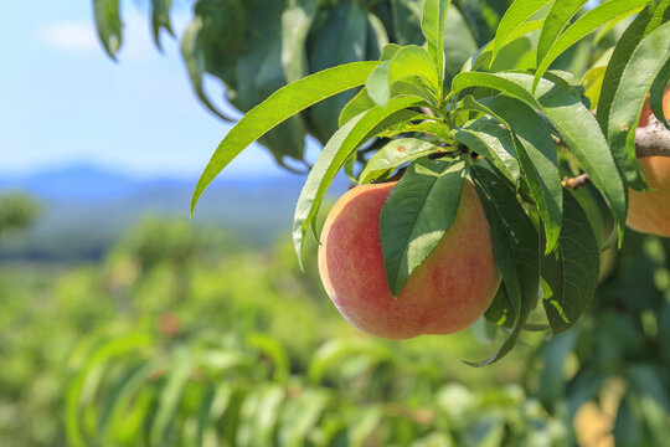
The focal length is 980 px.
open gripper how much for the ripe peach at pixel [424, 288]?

roughly 79 mm

